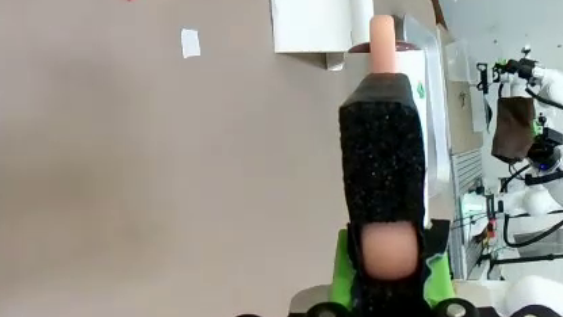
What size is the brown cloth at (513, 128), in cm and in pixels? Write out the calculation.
Real size ~ 14.6 cm
Endpoints: (511, 163), (515, 98)
Apparent size = sqrt((515 - 511)**2 + (163 - 98)**2) = 65 px
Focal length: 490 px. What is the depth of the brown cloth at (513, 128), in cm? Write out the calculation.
Distance = focal length * real size / apparent size = 490 * 14.6 / 65 = 110.1 cm
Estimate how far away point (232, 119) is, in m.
0.42
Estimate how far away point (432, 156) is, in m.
1.08
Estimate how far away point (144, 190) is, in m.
0.31
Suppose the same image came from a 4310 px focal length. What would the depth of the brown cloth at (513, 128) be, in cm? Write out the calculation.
Distance = focal length * real size / apparent size = 4310 * 14.6 / 65 = 968.1 cm
